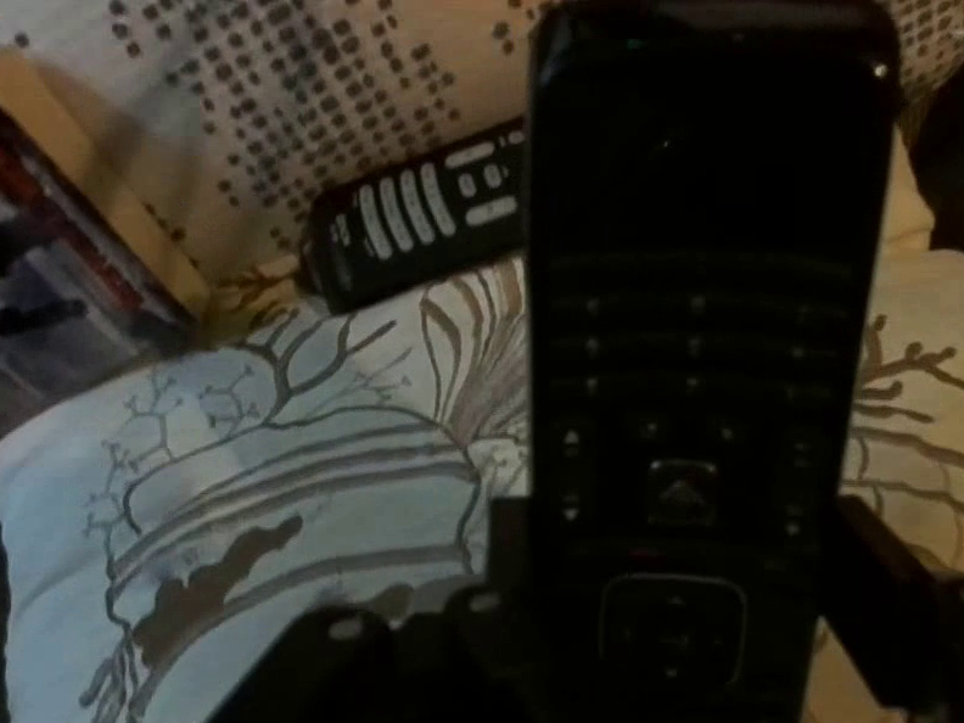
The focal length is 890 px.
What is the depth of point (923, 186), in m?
0.546
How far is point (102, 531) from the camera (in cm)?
29.5
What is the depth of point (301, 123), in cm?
33.4
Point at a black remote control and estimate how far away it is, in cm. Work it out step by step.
Location: (702, 190)
Edges: (531, 355), (855, 372)
Apparent size = √((855 - 531)² + (372 - 355)²) = 324 px
Real size ≈ 5.2 cm
Distance from the camera = focal length · real size / apparent size = 890 · 5.2 / 324 = 14.3 cm
